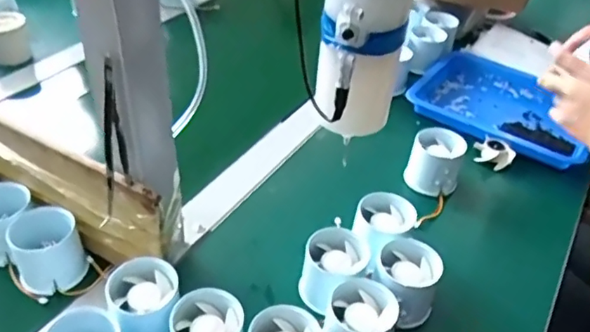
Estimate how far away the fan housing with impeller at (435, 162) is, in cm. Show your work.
Endpoints: (446, 128), (425, 195)
Physical size ≈ 7.4 cm
Size in pixels = √((446 − 425)² + (195 − 128)²) = 70 px
Focal length ≈ 550 px
Depth = focal length × physical size ÷ size in pixels = 550 × 7.4 ÷ 70 = 58.1 cm
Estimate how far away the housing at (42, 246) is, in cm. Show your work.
Endpoints: (35, 207), (63, 291)
Physical size ≈ 7.4 cm
Size in pixels = √((63 − 35)² + (291 − 207)²) = 89 px
Depth = focal length × physical size ÷ size in pixels = 550 × 7.4 ÷ 89 = 45.7 cm
